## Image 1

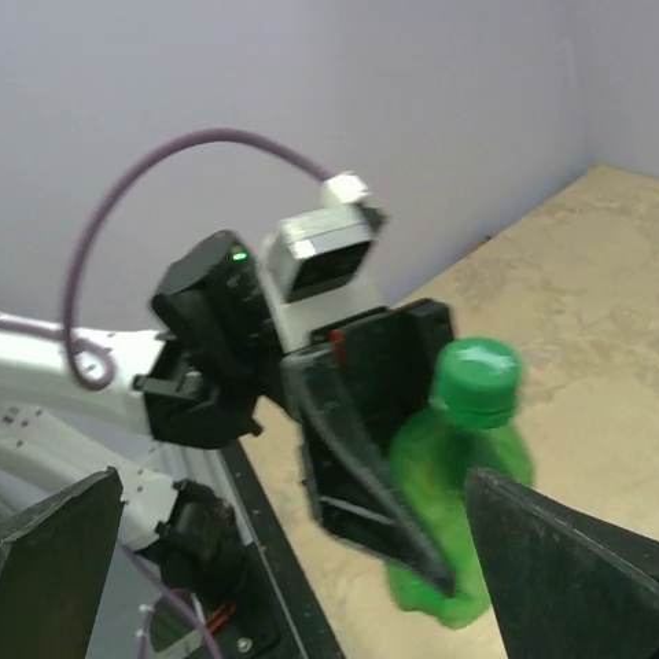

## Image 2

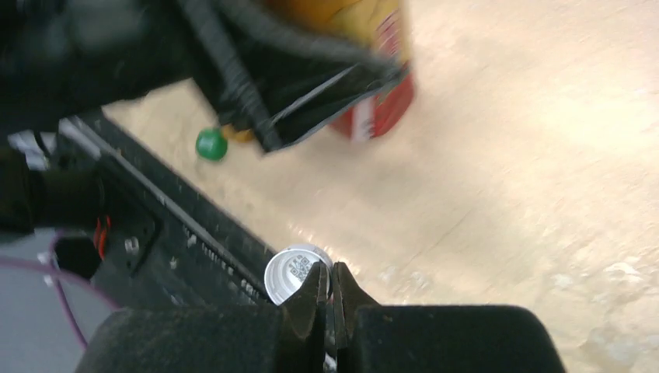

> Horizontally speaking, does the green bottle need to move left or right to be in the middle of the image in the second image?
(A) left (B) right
(B)
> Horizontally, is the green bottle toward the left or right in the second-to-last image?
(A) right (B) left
(A)
